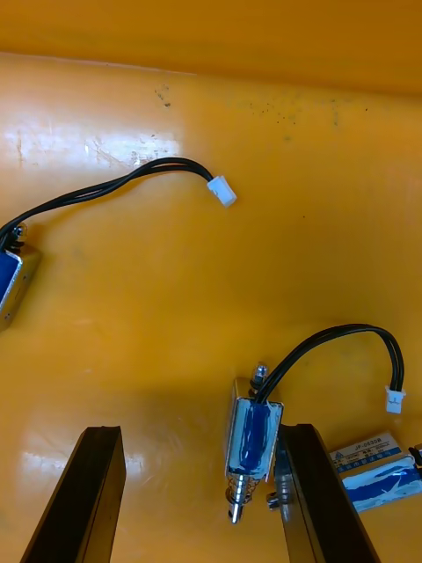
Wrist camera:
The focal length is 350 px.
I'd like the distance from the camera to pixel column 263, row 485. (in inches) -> 5.2
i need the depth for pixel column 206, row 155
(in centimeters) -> 10.7
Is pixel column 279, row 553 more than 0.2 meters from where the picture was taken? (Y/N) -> N.
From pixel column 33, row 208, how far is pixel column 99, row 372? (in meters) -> 0.060
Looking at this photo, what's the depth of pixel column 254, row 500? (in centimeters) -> 13.4
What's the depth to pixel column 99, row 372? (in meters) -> 0.123
